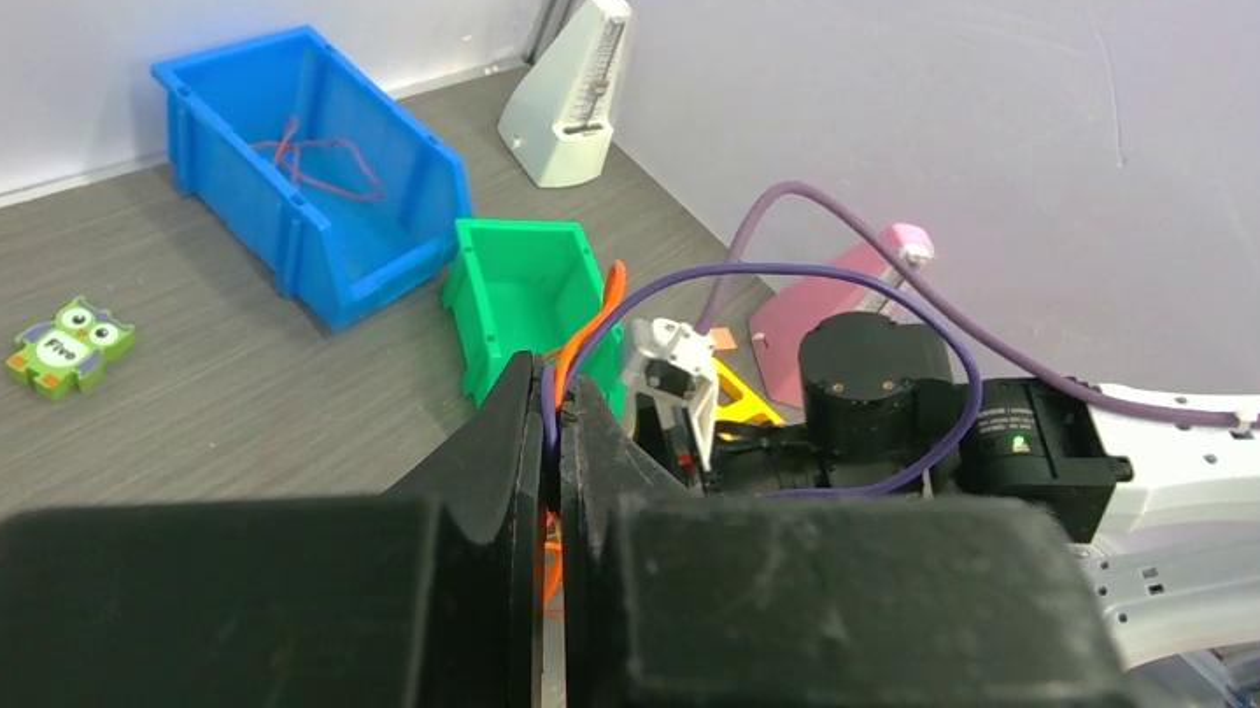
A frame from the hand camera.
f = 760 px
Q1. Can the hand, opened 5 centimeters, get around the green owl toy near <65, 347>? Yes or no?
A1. no

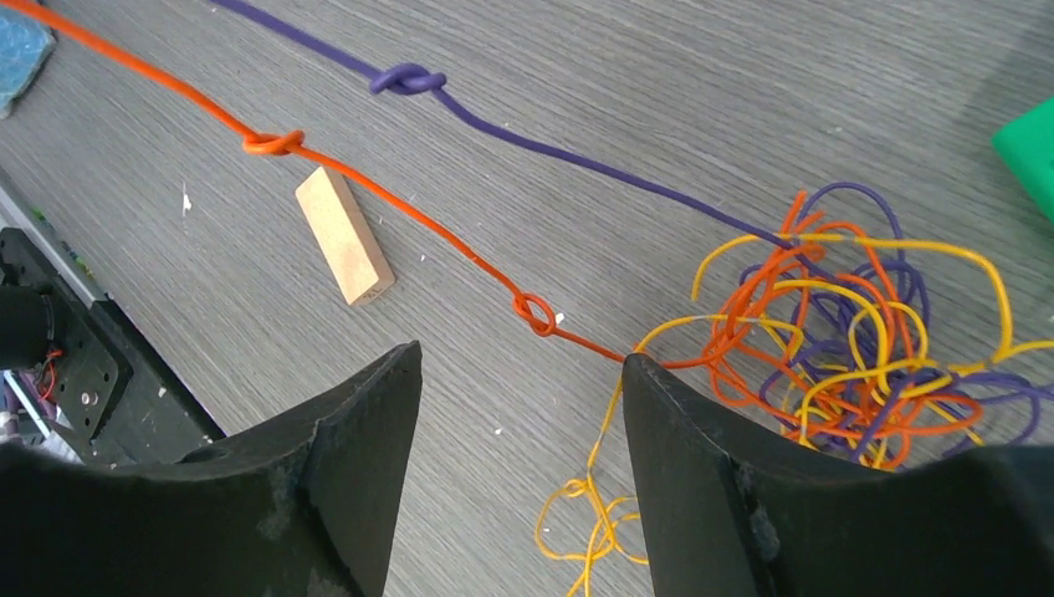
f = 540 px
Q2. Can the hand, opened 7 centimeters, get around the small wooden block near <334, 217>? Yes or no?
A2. yes

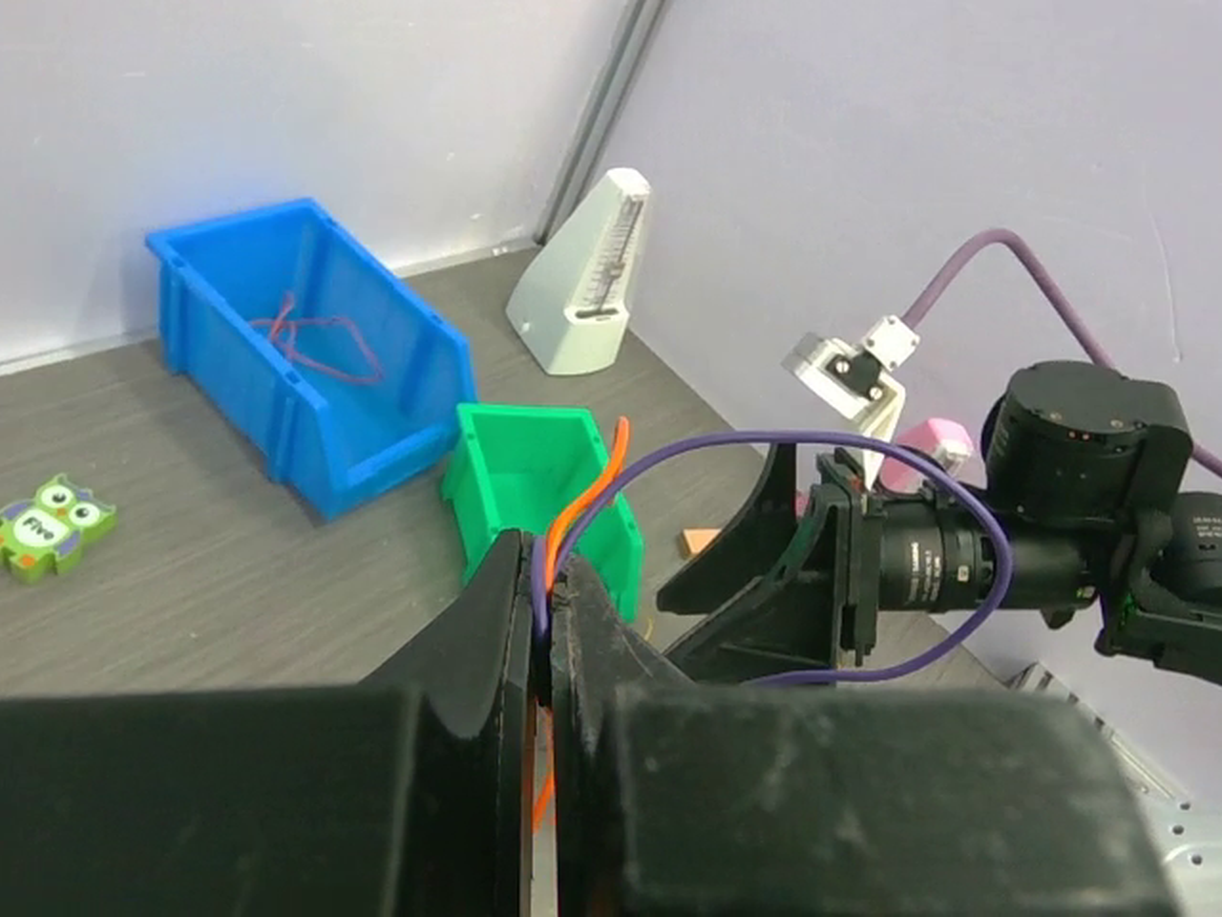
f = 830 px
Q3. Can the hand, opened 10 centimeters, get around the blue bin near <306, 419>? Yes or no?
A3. no

